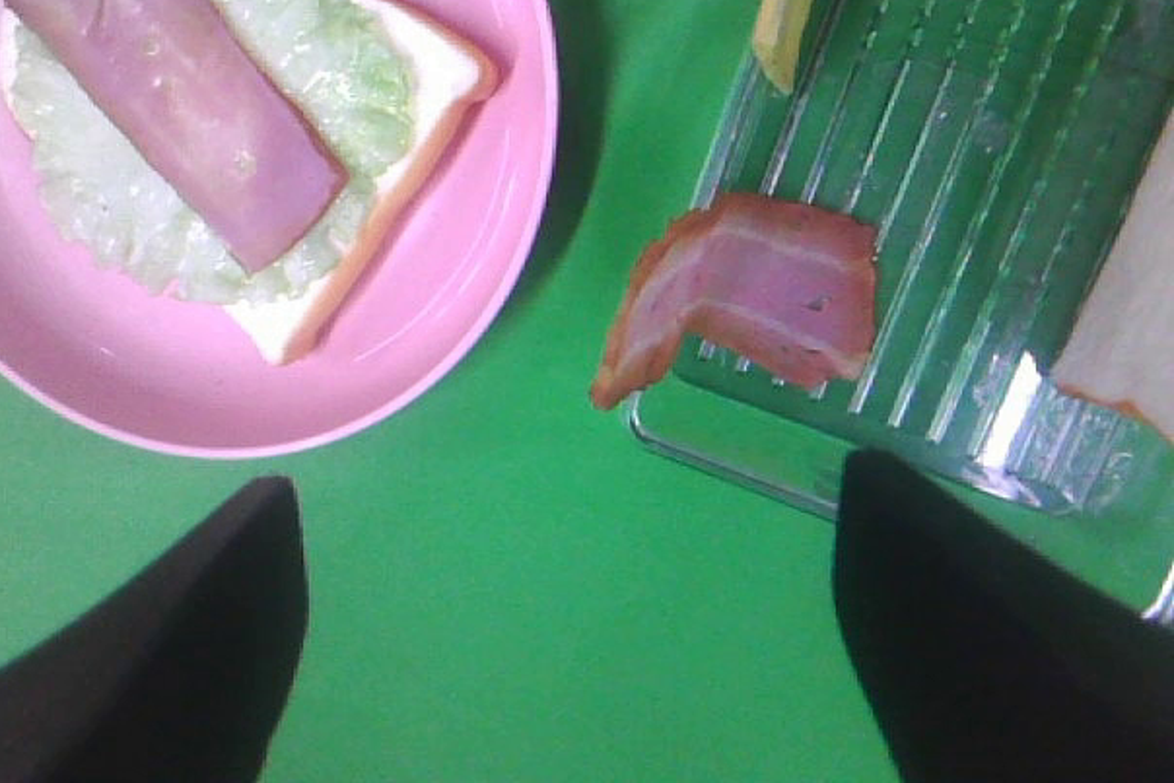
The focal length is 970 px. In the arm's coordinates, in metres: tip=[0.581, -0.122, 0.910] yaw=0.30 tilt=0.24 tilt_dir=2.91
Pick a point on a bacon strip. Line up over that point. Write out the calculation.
Bacon strip: pixel (144, 43)
Going straight down, the gripper lands at: (626, 347)
Offset right in the image ≈ -0.142 m
Offset up in the image ≈ 0.058 m
Image right, in the arm's axes = (cos(yaw), sin(yaw)) = (cos(0.30), sin(0.30)) = (0.955, 0.296)
Image up, in the arm's axes = (-sin(yaw), cos(yaw)) = (-0.296, 0.955)
Move = offset right × image right + offset up × image up = -0.142 × (0.955, 0.296) + 0.058 × (-0.296, 0.955) = (-0.153, 0.013) m
New position = tip + move = (0.581, -0.122) + (-0.153, 0.013) = (0.428, -0.109) m
Length of the move = √((-0.153)² + 0.013²) = 0.154 m
Lined up to begin with (within 0.02 m)? 0.154 ≥ 0.02, so no
